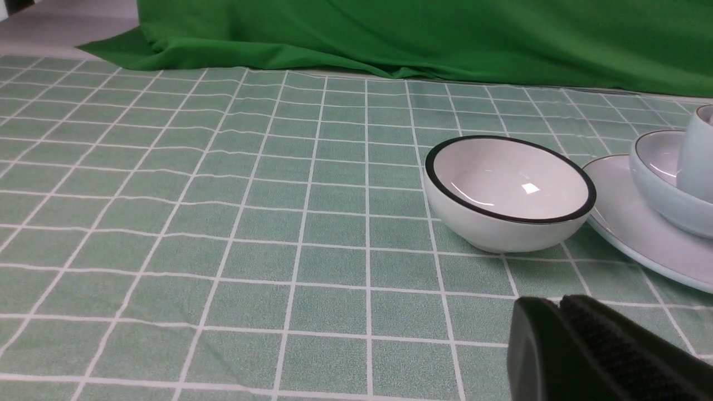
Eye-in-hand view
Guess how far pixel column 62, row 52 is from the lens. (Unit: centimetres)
60.5 cm
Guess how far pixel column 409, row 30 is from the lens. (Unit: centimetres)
60.2 cm
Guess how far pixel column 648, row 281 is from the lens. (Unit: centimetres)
33.9 cm
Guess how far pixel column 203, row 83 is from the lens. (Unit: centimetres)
55.6 cm
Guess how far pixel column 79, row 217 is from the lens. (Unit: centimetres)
35.1 cm
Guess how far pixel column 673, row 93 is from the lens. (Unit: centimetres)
63.4 cm
